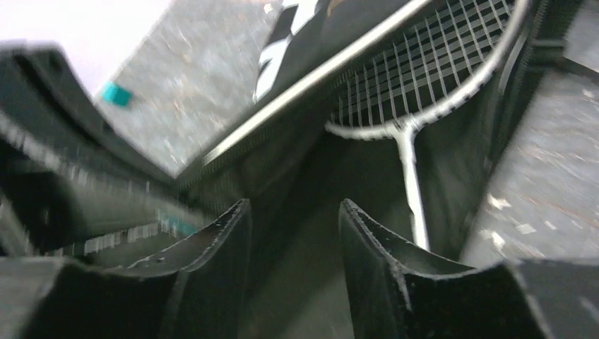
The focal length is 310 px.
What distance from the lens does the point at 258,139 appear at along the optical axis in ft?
0.45

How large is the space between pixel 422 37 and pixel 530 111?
0.10 metres

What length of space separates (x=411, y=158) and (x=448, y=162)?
2.6cm

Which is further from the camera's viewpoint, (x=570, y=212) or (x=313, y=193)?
(x=313, y=193)

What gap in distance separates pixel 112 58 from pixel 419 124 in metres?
0.49

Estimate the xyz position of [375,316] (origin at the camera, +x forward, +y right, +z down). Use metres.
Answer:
(0.085, 0.022, 0.041)

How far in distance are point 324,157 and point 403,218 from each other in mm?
84

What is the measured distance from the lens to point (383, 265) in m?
0.08

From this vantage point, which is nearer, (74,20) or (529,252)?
(529,252)

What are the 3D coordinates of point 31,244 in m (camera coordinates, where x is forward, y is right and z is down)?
(0.114, -0.101, 0.028)

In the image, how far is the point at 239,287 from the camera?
0.12m

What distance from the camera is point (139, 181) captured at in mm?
130

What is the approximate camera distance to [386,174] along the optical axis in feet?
0.79

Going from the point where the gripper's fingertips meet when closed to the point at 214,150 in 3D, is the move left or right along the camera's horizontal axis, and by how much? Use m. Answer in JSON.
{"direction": "left", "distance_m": 0.034}

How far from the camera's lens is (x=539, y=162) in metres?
0.20

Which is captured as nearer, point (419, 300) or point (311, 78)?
point (419, 300)

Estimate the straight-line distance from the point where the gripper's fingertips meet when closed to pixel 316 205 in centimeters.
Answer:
10.9

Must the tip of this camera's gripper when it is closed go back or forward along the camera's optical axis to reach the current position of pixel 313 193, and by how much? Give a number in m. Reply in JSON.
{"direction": "forward", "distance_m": 0.112}

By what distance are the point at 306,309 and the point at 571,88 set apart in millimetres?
243

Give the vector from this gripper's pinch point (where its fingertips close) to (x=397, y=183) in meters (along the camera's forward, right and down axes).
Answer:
(0.085, 0.078, -0.007)

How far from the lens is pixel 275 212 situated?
0.900ft

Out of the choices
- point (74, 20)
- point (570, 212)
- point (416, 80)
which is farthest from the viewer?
point (74, 20)

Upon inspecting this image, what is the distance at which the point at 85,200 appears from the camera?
0.401 ft

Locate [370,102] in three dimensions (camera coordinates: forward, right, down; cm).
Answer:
(25.9, 6.2, -5.8)

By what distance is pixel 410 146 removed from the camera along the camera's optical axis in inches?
9.30

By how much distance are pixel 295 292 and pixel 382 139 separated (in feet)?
0.47

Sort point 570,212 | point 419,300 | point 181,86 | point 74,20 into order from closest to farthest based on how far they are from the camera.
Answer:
point 419,300, point 570,212, point 181,86, point 74,20
